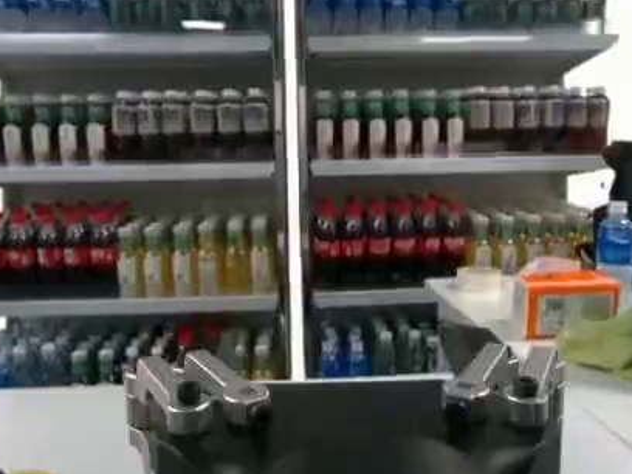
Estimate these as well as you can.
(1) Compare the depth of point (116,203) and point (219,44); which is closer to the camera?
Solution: point (219,44)
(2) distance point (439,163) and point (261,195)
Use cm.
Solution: 61
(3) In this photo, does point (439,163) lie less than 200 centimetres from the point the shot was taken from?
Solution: yes
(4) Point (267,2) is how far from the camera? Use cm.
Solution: 141
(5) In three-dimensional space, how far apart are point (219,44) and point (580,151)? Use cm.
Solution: 107
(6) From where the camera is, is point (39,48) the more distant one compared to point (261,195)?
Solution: no
